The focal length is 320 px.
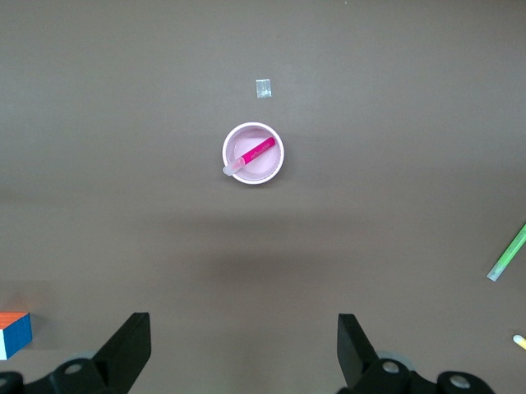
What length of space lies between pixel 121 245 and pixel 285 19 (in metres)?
0.49

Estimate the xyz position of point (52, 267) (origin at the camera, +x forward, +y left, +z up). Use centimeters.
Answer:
(59.8, 40.3, -12.8)

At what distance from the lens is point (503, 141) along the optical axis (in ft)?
1.79

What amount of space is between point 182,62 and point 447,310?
660 mm

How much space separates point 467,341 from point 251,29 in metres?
0.70

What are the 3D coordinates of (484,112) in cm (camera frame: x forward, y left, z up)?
(53.7, -37.3, 14.9)

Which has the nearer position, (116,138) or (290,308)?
(116,138)

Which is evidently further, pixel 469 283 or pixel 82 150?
pixel 469 283

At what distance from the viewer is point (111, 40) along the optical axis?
1.713 feet

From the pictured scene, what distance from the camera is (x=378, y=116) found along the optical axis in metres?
0.54

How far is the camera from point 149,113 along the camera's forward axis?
544 millimetres

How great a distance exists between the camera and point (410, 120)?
541 mm

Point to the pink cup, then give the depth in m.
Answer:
(267, 170), 0.543 m

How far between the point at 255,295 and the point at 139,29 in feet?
1.66

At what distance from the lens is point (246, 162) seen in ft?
1.66

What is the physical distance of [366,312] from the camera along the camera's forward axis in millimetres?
606

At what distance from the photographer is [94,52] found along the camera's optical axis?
526 millimetres
